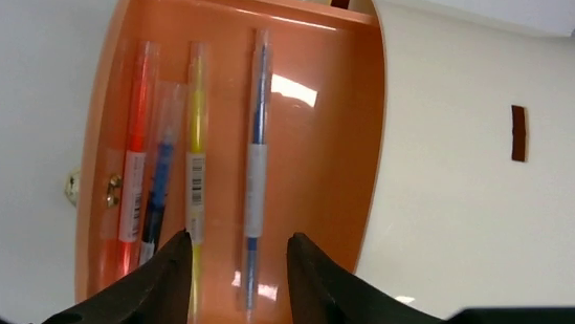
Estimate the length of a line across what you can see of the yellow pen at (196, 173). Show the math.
True span: about 15.1 cm
Edge pixels: (193, 323), (199, 42)
Span in pixels = sqrt((199 - 193)^2 + (323 - 42)^2) = 281 px
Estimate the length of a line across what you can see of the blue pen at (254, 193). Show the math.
True span: about 15.5 cm
Edge pixels: (248, 321), (264, 30)
Span in pixels = sqrt((264 - 248)^2 + (321 - 30)^2) = 291 px
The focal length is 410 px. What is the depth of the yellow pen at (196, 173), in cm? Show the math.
Depth = focal length * true span / span in pixels = 410 * 15.1 / 281 = 22.0 cm
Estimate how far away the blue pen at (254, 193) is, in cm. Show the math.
Depth = focal length * true span / span in pixels = 410 * 15.5 / 291 = 21.8 cm
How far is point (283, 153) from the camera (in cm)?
20.8
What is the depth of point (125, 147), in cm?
20.2
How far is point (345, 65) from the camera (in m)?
0.198
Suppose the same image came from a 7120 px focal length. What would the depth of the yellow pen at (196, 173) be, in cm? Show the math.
Depth = focal length * true span / span in pixels = 7120 * 15.1 / 281 = 382.6 cm
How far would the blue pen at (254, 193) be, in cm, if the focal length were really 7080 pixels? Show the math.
Depth = focal length * true span / span in pixels = 7080 * 15.5 / 291 = 377.1 cm
